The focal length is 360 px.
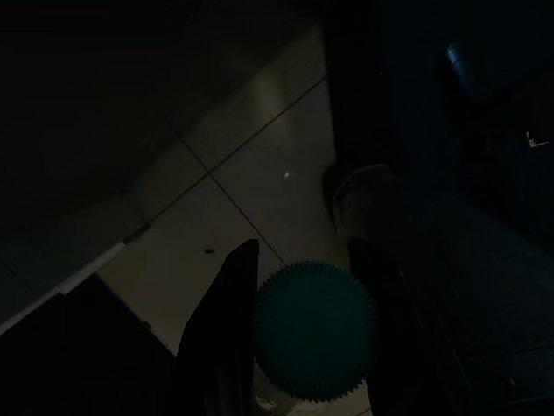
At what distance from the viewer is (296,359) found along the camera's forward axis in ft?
0.247

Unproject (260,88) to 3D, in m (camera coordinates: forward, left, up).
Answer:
(0.586, 0.028, 0.197)

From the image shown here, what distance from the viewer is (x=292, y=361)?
7.5 centimetres

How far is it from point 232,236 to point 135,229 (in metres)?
0.168

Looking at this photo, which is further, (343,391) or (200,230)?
(200,230)

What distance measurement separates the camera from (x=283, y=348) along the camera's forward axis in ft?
0.250

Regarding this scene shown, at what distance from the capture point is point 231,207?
0.637 metres

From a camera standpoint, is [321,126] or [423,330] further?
[321,126]

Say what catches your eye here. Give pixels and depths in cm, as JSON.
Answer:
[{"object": "teal spiky ball", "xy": [314, 331], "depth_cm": 7.6}]

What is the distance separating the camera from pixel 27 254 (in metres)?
0.406

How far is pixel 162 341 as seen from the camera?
715 mm

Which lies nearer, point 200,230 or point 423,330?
point 423,330

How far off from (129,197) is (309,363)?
631mm

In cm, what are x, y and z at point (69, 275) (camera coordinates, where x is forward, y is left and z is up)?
(43.9, 25.7, -8.4)

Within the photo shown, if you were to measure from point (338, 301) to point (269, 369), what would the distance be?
0.81 inches

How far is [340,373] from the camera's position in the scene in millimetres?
74

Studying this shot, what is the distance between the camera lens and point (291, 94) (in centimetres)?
58.5
